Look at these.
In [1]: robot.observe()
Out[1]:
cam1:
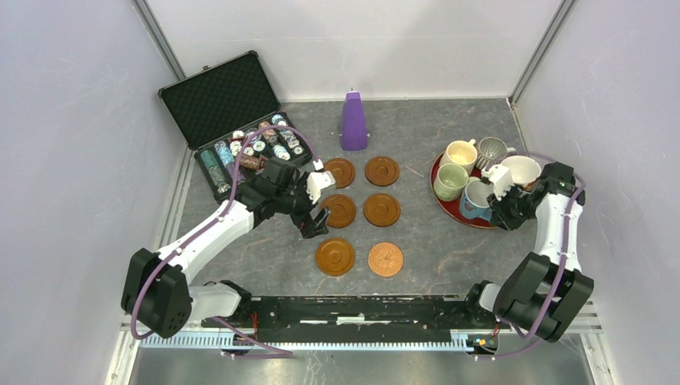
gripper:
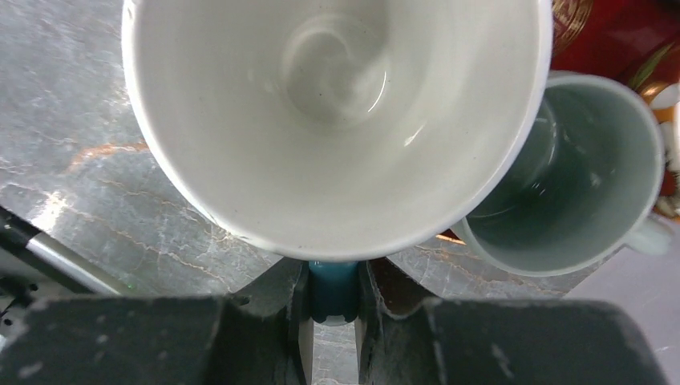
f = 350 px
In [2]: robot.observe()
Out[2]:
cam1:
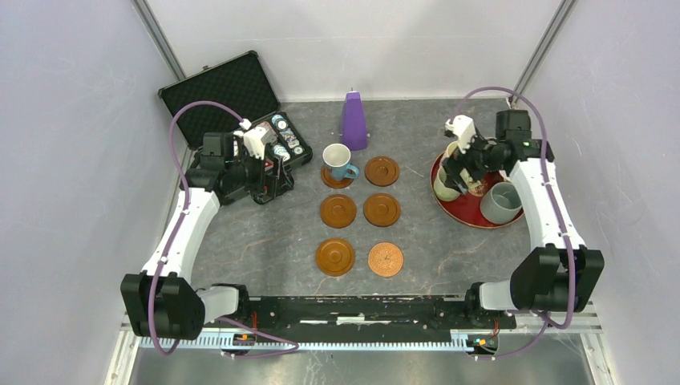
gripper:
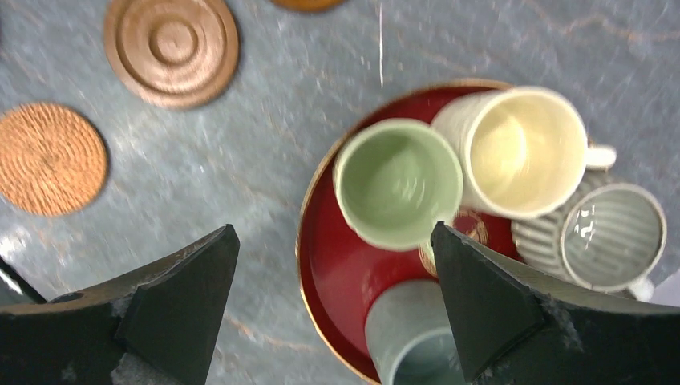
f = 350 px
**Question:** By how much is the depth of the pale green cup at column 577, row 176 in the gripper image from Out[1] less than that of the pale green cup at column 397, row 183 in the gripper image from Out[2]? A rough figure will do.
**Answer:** 0.12 metres.

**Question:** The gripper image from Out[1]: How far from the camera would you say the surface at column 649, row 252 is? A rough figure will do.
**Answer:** 0.17 metres.

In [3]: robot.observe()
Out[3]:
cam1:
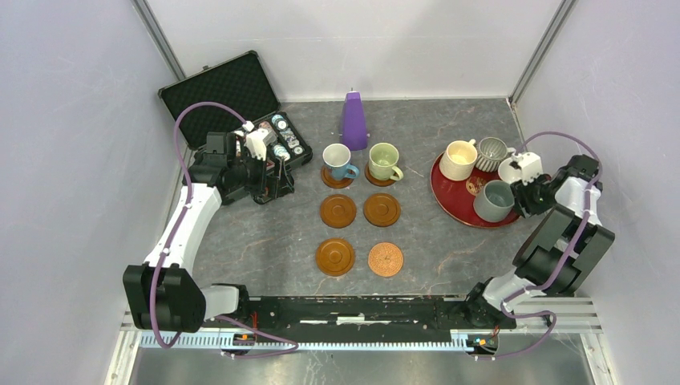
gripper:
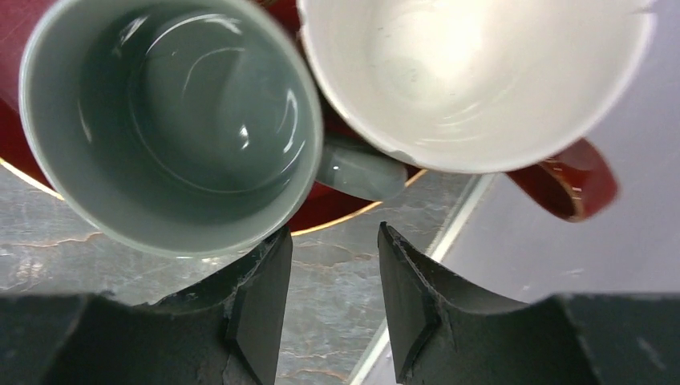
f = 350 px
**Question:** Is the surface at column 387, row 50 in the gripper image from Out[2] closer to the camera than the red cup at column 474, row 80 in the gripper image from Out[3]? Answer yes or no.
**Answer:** No.

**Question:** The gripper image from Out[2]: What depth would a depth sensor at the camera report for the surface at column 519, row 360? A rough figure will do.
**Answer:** 0.08 metres.

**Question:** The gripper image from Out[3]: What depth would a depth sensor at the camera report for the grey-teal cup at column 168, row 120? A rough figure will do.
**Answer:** 0.16 metres.

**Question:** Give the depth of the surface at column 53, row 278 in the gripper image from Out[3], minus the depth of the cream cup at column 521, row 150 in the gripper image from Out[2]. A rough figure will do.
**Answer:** -0.11 metres.

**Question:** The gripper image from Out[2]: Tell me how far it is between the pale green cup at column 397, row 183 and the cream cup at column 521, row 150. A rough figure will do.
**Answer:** 0.12 metres.

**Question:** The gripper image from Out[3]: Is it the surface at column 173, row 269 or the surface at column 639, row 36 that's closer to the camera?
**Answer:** The surface at column 639, row 36.

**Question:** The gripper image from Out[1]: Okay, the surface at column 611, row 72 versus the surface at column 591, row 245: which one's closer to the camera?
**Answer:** The surface at column 591, row 245.

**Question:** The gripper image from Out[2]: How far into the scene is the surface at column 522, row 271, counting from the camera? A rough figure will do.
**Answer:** 0.09 metres.

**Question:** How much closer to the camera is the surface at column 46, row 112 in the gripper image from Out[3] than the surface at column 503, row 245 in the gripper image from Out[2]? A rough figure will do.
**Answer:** 0.23 metres.

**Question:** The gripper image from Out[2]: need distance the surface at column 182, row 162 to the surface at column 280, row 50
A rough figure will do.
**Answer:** 0.13 metres.

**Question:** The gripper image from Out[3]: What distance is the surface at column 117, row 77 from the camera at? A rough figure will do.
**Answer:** 0.14 metres.

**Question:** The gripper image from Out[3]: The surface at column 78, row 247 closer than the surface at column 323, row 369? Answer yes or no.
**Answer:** Yes.

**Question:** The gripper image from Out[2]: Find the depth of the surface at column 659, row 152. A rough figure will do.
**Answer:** 0.34 metres.

